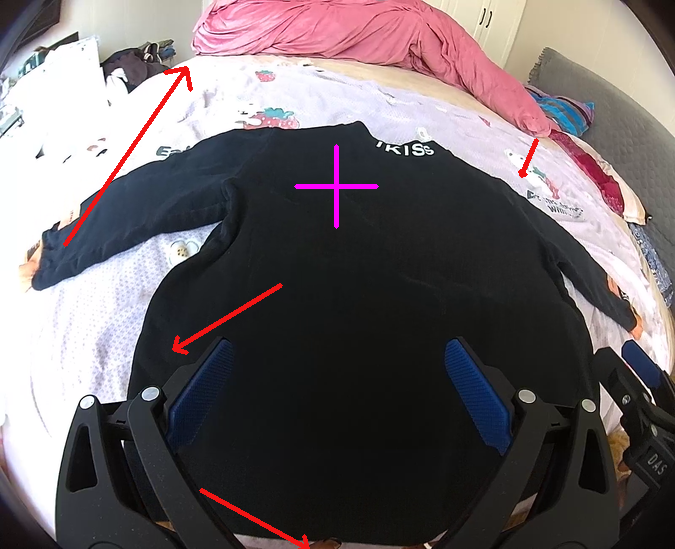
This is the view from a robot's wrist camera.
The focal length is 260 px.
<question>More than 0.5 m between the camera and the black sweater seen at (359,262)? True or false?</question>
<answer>false</answer>
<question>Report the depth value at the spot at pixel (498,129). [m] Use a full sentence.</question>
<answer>The spot at pixel (498,129) lies at roughly 0.540 m from the camera.</answer>
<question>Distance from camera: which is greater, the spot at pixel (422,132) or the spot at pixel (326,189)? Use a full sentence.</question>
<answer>Measured from the camera, the farther of the spot at pixel (422,132) and the spot at pixel (326,189) is the spot at pixel (422,132).</answer>
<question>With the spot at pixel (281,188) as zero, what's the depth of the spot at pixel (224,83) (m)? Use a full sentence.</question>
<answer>How much farther the spot at pixel (224,83) is than the spot at pixel (281,188) from the camera: 0.188 m.</answer>
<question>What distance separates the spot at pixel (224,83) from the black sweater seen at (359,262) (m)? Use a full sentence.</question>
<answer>A straight line from the spot at pixel (224,83) to the black sweater seen at (359,262) would be 0.530 m long.</answer>
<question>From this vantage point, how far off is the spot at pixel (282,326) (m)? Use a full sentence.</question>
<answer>The picture puts the spot at pixel (282,326) at a depth of 0.158 m.</answer>
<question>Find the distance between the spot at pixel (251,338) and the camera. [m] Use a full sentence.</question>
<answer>In camera coordinates, the spot at pixel (251,338) has a depth of 0.150 m.</answer>
